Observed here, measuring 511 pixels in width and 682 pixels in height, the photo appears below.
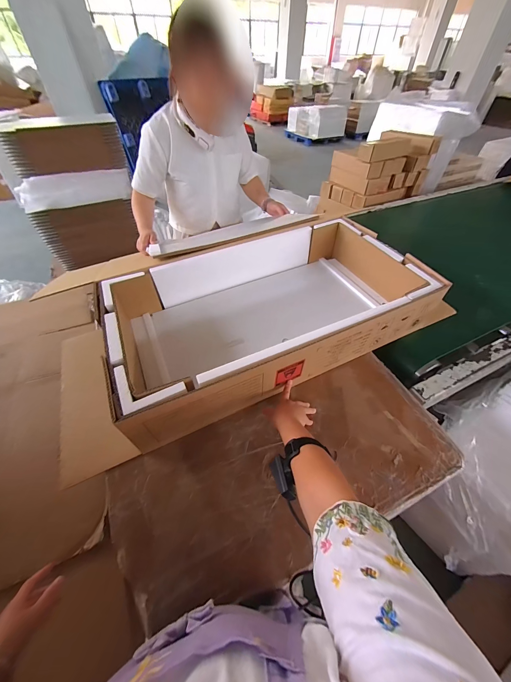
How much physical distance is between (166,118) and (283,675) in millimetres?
1333

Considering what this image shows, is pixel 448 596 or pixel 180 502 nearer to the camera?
pixel 180 502

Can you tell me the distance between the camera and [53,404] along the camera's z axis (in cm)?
77.7

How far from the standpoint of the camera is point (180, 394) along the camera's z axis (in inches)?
20.01

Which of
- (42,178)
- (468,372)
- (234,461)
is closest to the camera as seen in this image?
(234,461)

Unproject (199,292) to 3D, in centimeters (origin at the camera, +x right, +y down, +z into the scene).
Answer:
(-20.4, -17.5, 92.6)

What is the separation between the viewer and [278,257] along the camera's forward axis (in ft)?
3.23

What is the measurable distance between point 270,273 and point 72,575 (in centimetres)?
97.8

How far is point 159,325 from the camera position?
0.82 m

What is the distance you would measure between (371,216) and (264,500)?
8.374 ft

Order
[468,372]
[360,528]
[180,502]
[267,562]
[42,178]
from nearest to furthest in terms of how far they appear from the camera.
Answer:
[360,528]
[267,562]
[180,502]
[468,372]
[42,178]

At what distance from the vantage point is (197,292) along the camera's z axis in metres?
0.92

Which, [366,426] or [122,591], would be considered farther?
[366,426]

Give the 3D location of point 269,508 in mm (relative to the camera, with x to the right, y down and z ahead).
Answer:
(27, 339, 520)

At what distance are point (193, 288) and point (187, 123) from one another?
599 mm

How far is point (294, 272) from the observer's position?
1013 millimetres

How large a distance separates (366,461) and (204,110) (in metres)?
1.25

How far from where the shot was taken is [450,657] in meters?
0.16

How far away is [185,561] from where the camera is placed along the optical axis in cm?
47.3

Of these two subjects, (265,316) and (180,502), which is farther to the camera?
(265,316)

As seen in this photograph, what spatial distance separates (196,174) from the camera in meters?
1.04

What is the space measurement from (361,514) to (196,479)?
0.37 metres

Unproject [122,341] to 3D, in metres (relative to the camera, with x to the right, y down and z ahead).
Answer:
(-0.309, 0.000, 0.595)
